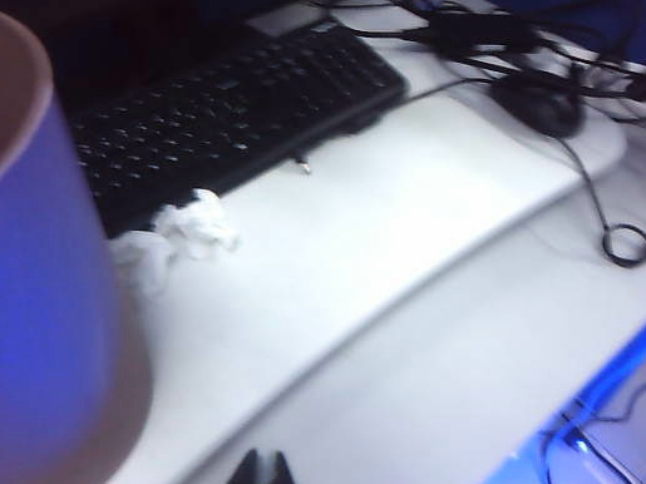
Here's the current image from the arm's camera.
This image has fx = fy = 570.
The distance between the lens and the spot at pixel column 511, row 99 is 60.9 centimetres.
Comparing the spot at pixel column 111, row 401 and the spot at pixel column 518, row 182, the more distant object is the spot at pixel column 518, row 182.
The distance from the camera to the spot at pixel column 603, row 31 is 77.1 centimetres.
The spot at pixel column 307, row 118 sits 59.2 centimetres from the camera.
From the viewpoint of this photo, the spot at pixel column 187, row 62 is 62.8 centimetres away.
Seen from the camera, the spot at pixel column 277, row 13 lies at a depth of 76.8 centimetres.
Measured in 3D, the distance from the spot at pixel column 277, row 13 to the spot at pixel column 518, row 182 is 41.2 centimetres.
